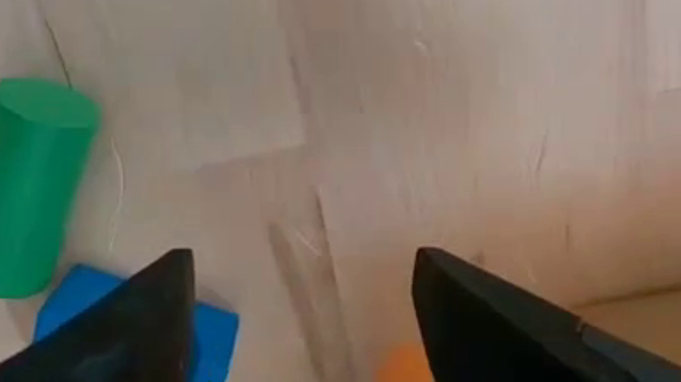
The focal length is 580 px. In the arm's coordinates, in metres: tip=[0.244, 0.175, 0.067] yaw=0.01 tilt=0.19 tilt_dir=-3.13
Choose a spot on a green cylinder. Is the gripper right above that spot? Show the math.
Green cylinder: at (24, 187)
Where the gripper would land: (335, 158)
Error right in the picture: about -0.082 m
Error up in the picture: about -0.002 m
Picture right, in the arm's axes = (cos(yaw), sin(yaw)) = (cos(0.01), sin(0.01)) = (1.000, 0.010)
Picture up, in the arm's axes = (-sin(yaw), cos(yaw)) = (-0.010, 1.000)
Move = error right * picture right + error up * picture up = -0.082 * (1.000, 0.010) + (-0.002) * (-0.010, 1.000) = (-0.082, -0.003) m
Target = tip + move = (0.244, 0.175) + (-0.082, -0.003) = (0.162, 0.172) m
Distance to move = sqrt((-0.082)^2 + (-0.003)^2) = 0.082 m
Lined up (within 0.02 m)? 0.082 >= 0.02, so no
